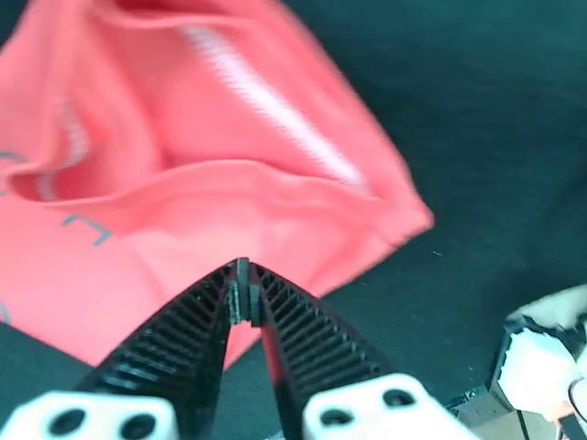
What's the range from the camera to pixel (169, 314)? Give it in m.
0.099
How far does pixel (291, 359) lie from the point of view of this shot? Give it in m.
0.090
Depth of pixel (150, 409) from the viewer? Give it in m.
0.071
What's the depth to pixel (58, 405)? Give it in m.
0.071
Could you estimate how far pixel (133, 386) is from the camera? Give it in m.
0.078
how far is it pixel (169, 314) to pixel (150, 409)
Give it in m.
0.029
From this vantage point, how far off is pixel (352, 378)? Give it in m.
0.085
